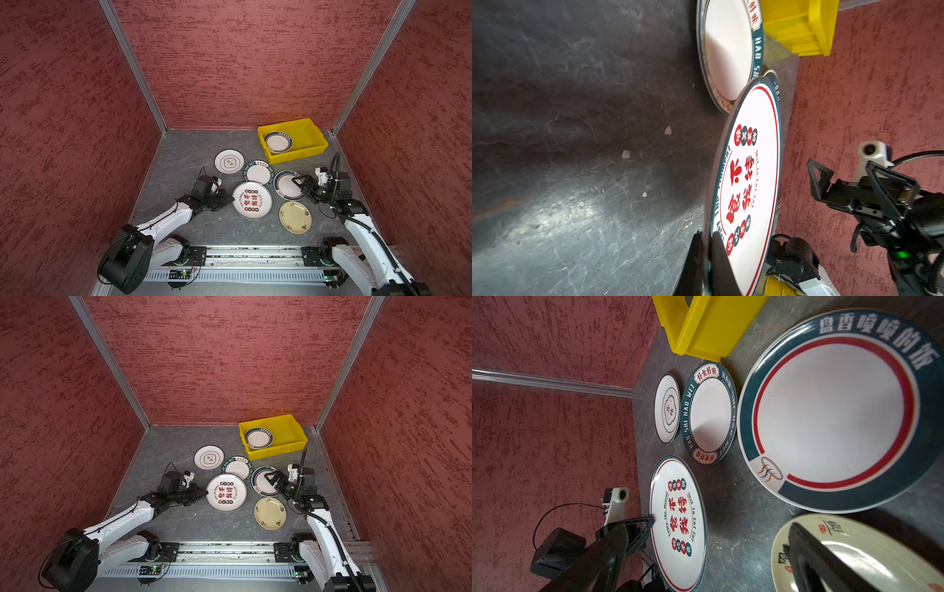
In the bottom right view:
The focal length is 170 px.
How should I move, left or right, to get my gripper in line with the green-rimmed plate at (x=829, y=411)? right
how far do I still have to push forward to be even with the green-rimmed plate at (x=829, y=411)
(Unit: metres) 0.094
